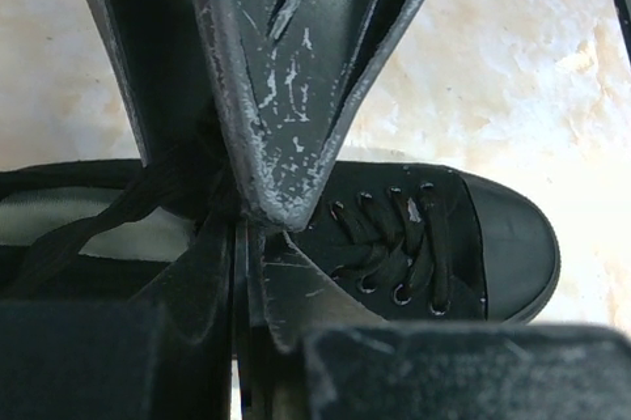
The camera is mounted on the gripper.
How far is the fingertip position from the shoe at pixel x=430, y=241 in inches? Roughly 4.4 in.
